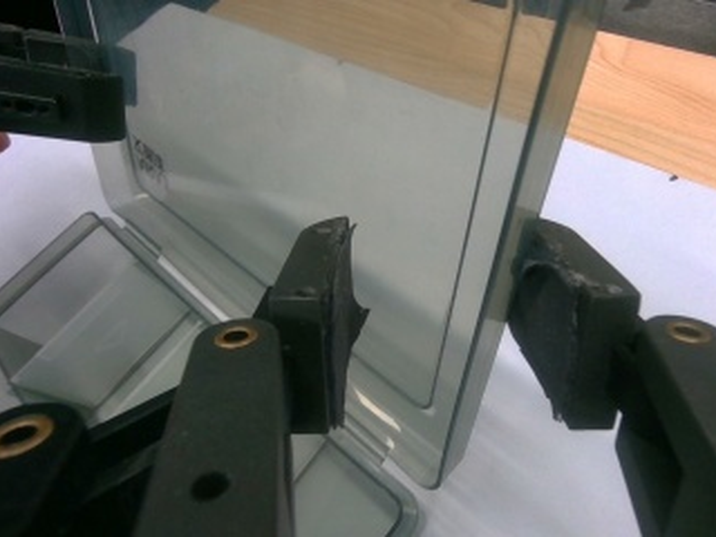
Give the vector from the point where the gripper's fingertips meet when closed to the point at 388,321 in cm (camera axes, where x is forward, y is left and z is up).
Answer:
(2.7, 0.9, -0.8)

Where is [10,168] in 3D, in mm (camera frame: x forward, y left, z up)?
(356, 240, 69)

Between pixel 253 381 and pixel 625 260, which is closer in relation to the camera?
pixel 253 381

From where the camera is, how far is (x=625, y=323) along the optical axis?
0.074 m

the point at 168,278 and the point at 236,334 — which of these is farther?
the point at 168,278

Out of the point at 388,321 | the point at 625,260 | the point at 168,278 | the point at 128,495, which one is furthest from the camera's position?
the point at 168,278

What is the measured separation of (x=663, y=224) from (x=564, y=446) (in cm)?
9.9

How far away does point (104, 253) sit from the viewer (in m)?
0.238

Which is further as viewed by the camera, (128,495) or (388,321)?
(388,321)

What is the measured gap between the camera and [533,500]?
15.6cm

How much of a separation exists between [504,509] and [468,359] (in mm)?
75

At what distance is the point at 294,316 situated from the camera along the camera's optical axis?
78 millimetres

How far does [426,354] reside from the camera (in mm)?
126

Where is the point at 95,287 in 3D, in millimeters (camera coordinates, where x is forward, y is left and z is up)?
(238, 123, -9)

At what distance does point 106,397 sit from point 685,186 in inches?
10.56

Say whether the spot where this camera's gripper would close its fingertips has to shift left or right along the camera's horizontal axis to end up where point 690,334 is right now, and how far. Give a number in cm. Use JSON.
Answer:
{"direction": "right", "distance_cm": 3.3}

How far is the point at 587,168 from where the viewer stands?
0.693ft

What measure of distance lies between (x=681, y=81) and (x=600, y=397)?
0.247 metres

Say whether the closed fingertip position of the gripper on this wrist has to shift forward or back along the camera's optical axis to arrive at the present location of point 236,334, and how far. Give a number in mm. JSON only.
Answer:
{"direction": "back", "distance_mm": 34}

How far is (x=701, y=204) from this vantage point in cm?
18.6

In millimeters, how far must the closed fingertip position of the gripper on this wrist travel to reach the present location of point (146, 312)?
157

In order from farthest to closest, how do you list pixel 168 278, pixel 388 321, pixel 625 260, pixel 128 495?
pixel 168 278 > pixel 625 260 > pixel 388 321 > pixel 128 495

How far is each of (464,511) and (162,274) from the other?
0.149m

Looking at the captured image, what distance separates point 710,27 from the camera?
1123 millimetres

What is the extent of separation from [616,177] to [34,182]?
35.3cm

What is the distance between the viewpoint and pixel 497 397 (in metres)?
0.175

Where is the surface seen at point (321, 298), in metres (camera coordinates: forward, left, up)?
(0.079, 0.006, -0.005)
